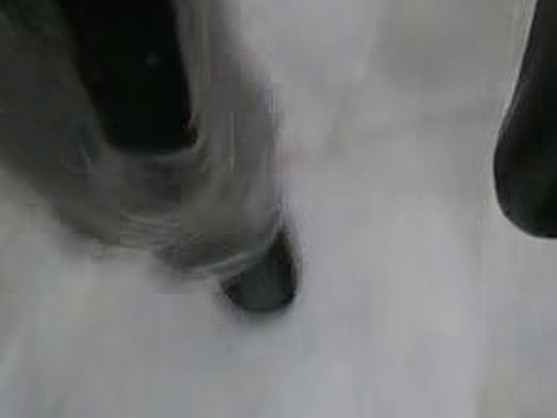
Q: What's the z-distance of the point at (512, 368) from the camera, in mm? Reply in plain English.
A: From the lens, the point at (512, 368) is about 590 mm away.
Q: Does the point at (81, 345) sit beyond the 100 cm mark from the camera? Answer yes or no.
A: no
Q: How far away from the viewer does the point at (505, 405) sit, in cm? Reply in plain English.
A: The camera sees the point at (505, 405) at a depth of 58.6 cm.
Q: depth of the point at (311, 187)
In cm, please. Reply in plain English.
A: Relative to the camera, the point at (311, 187) sits at a depth of 61.2 cm.
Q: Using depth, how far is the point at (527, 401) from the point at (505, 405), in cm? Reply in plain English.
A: Taking depth into account, the point at (527, 401) and the point at (505, 405) are 1.9 cm apart.
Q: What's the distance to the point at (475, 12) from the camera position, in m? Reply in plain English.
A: The estimated depth of the point at (475, 12) from the camera is 0.635 m.
